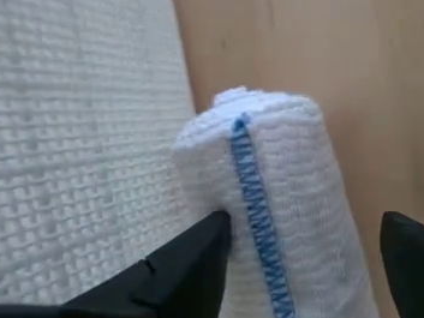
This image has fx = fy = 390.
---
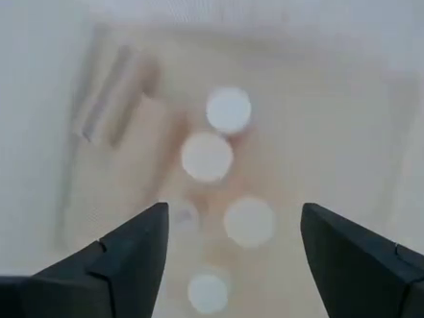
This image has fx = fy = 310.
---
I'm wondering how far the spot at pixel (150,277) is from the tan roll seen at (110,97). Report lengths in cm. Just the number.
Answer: 24.9
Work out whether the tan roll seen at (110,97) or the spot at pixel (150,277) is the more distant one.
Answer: tan roll seen at (110,97)
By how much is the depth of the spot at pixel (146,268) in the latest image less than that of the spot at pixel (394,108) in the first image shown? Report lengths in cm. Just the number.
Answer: 4.0
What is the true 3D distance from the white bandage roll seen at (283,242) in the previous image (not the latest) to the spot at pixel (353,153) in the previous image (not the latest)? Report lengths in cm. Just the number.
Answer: 4.7
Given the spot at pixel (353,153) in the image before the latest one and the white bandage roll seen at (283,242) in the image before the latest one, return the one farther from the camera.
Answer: spot at pixel (353,153) in the image before the latest one
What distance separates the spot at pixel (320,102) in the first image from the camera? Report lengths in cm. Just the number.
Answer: 13.8
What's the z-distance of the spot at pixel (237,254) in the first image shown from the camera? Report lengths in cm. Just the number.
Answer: 11.0
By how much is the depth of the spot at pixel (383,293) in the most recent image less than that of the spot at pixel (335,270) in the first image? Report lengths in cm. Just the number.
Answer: 4.9
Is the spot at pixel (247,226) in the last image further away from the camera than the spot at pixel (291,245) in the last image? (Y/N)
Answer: N
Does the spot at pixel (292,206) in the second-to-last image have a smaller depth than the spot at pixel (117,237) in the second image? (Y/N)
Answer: N
